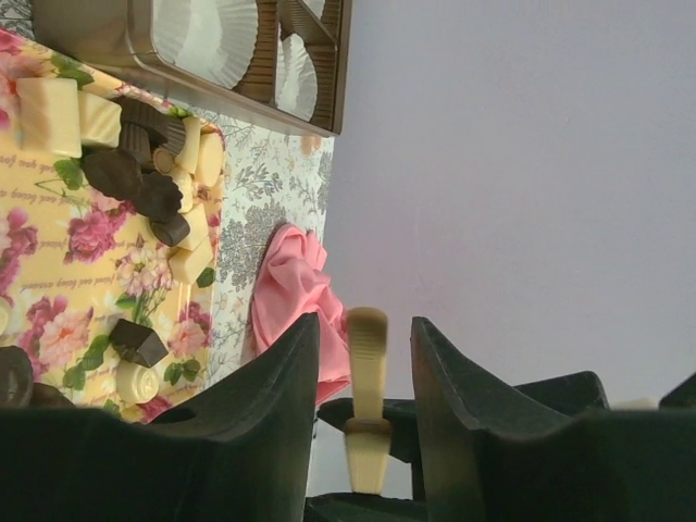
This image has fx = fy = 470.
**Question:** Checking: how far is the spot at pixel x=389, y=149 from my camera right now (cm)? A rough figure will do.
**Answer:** 74 cm

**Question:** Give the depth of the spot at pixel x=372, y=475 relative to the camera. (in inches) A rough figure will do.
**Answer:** 8 in

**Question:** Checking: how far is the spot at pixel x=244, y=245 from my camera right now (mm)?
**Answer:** 462 mm

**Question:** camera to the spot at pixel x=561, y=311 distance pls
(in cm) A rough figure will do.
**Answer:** 69 cm

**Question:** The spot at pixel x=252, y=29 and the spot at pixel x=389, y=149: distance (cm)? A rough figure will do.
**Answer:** 41 cm

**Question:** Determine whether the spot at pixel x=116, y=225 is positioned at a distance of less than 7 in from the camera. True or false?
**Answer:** False

